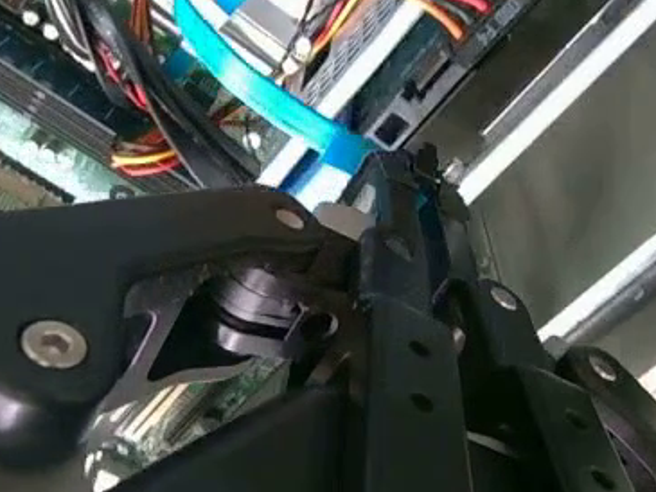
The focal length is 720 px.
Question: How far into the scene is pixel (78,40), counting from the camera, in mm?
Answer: Approximately 247 millimetres.

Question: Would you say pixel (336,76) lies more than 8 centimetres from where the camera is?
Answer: Yes.

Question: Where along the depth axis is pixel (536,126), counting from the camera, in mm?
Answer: Approximately 167 millimetres.

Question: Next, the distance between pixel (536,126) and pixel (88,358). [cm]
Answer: Best guess: 12.7 centimetres.

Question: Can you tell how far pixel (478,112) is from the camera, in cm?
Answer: Roughly 16.7 centimetres from the viewpoint.

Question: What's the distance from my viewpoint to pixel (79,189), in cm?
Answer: Close to 34.1 centimetres.

